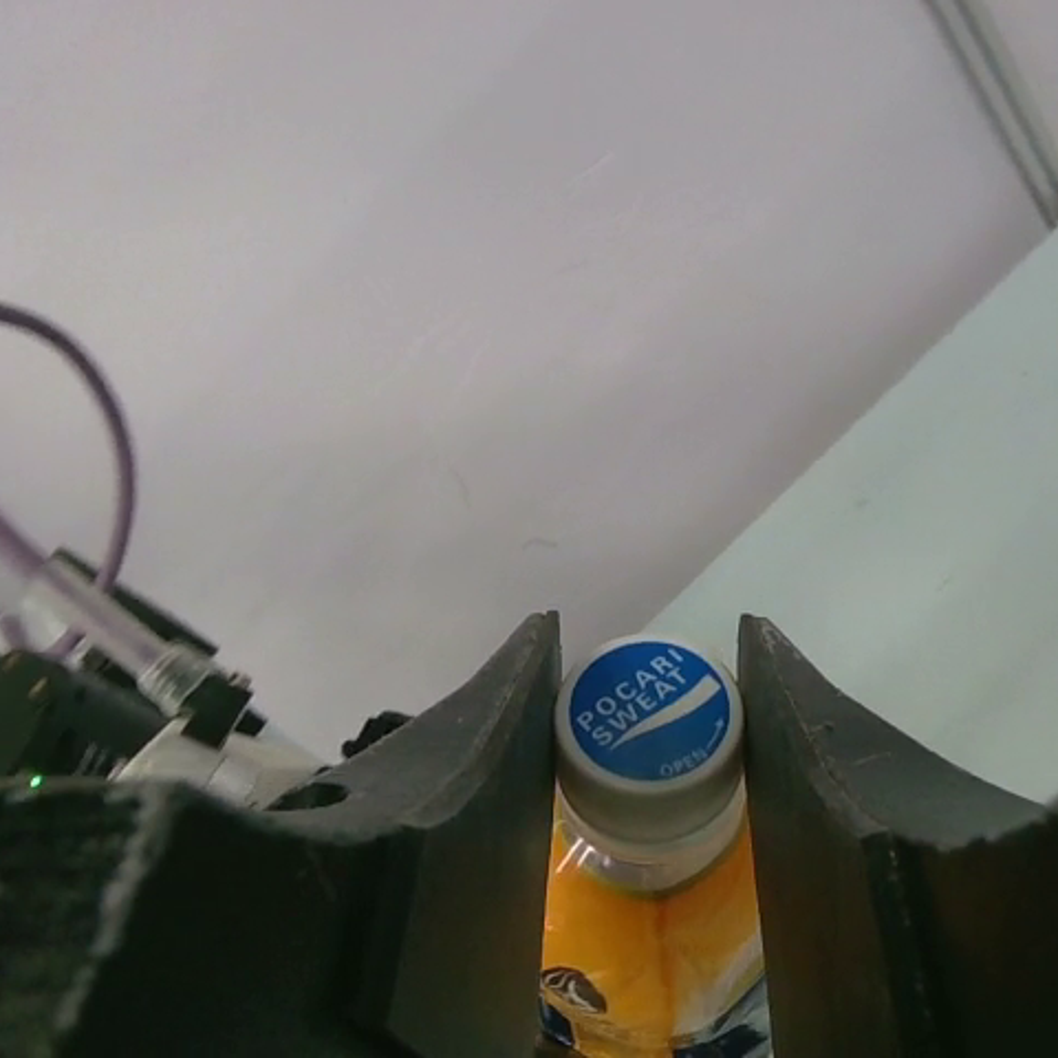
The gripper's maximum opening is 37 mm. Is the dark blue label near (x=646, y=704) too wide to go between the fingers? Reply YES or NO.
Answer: NO
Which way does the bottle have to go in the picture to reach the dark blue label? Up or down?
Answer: up
